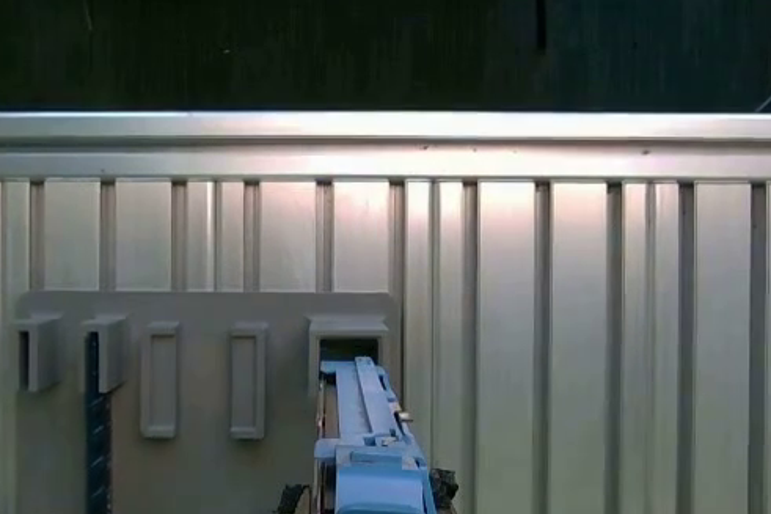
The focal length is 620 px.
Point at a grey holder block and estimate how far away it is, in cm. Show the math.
Pixel: (248, 337)
Endpoints: (248, 323), (248, 439)
Apparent size = 439 - 323 = 116 px
Physical size ≈ 6.0 cm
Depth = focal length * physical size / apparent size = 620 * 6.0 / 116 = 32.1 cm
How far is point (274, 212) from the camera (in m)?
0.339
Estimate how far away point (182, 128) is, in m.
0.337
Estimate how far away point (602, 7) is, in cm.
114.9
